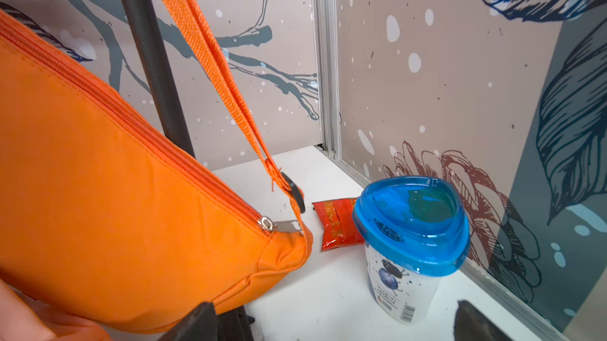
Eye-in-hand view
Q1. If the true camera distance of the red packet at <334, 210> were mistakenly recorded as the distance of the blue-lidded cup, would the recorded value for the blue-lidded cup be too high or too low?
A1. Too high

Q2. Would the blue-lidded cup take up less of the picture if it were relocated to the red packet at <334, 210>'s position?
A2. Yes

